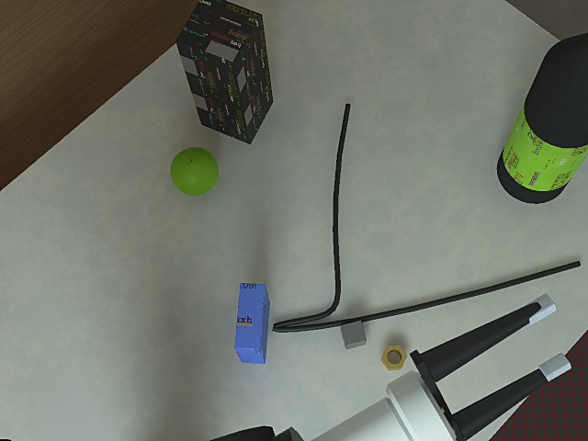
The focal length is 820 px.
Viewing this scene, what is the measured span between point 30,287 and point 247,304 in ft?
0.94

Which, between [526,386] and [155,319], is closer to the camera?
[526,386]

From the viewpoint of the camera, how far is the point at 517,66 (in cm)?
108.5

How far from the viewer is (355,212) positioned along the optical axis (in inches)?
40.18

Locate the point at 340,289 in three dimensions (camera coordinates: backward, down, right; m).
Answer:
(-0.980, 0.082, 0.055)

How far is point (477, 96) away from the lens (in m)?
1.07

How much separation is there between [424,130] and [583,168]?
0.20 m

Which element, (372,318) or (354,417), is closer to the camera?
(354,417)

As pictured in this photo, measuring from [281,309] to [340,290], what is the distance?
73mm

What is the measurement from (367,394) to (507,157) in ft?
1.06

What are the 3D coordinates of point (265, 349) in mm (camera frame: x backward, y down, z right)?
(-956, 150, -32)

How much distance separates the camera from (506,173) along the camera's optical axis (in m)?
0.99

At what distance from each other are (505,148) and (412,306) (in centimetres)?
21.8

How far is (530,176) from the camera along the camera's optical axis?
3.128 feet

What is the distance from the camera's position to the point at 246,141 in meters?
1.05

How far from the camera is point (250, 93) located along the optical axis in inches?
38.26

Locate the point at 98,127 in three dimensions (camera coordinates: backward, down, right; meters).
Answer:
(-1.078, -0.122, -0.255)

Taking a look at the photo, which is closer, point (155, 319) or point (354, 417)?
point (354, 417)

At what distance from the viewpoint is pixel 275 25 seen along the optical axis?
3.685ft

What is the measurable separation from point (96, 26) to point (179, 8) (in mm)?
182

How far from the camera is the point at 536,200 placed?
1006mm
